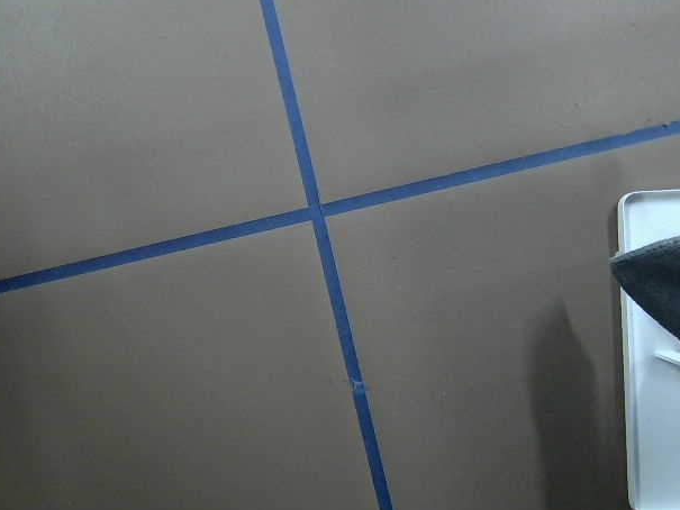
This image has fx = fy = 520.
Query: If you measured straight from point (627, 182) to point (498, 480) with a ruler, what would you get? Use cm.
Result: Around 24.2 cm
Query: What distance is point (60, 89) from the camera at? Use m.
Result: Around 0.401 m
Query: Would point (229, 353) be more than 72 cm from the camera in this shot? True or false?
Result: False
